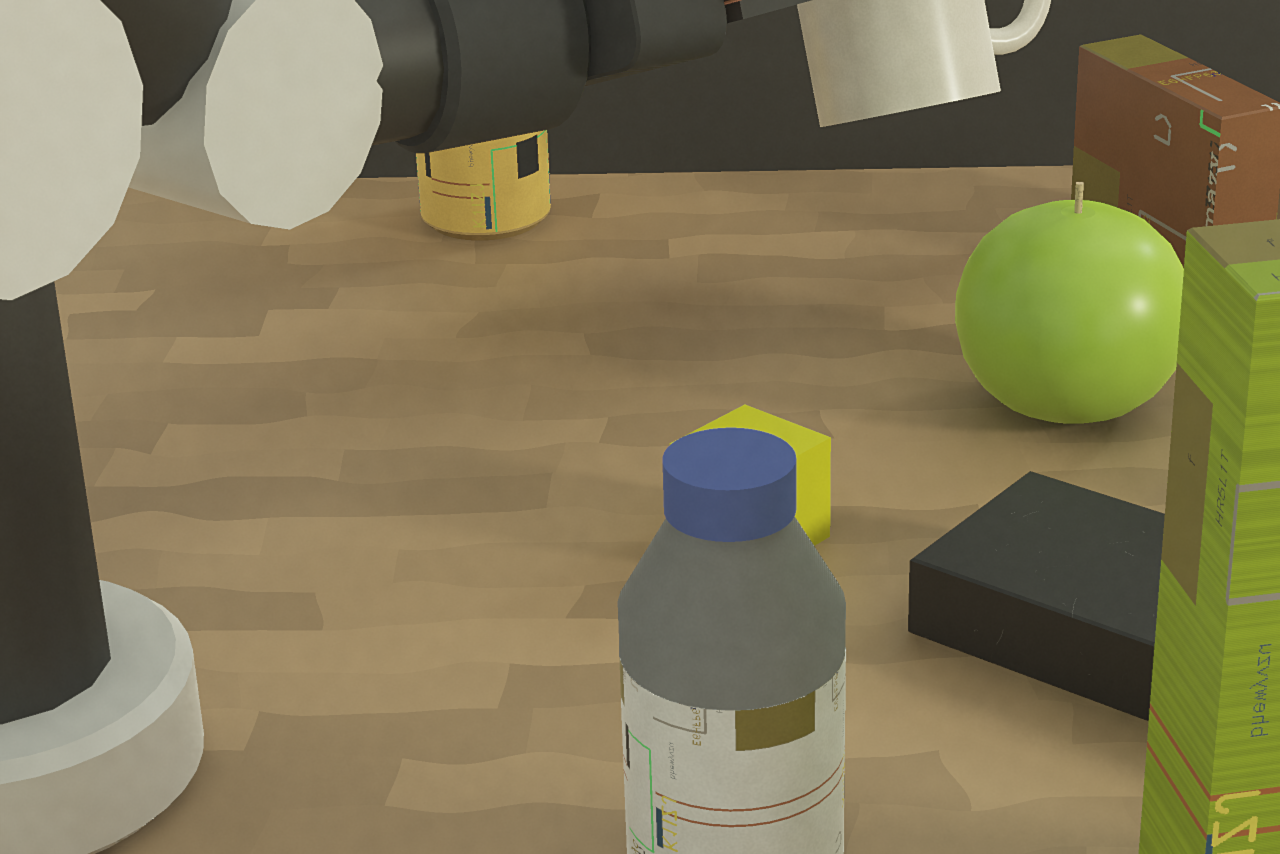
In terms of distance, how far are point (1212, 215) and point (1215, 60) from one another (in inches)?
16.40

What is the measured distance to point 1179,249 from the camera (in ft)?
3.01

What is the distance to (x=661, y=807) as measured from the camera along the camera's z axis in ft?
1.87

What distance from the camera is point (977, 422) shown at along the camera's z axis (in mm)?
831

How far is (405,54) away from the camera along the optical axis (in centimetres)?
76.9

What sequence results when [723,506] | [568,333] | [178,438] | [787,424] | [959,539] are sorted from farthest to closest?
[568,333] → [178,438] → [787,424] → [959,539] → [723,506]

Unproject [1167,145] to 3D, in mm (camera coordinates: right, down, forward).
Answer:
(195, -104, 909)

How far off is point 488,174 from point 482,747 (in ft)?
1.16

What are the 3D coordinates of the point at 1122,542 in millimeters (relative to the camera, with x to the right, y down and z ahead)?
(139, 33, 706)

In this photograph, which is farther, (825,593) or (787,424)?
(787,424)

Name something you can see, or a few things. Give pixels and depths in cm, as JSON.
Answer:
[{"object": "bottle", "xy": [732, 662], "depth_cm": 54.4}]

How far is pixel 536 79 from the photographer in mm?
794

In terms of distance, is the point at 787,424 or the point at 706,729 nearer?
the point at 706,729

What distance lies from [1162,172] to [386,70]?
0.31 meters

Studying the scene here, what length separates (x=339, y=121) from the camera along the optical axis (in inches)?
29.74

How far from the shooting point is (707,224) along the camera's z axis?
99.3cm

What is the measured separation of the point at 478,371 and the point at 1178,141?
0.27 m

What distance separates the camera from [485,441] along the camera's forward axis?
82.9 cm
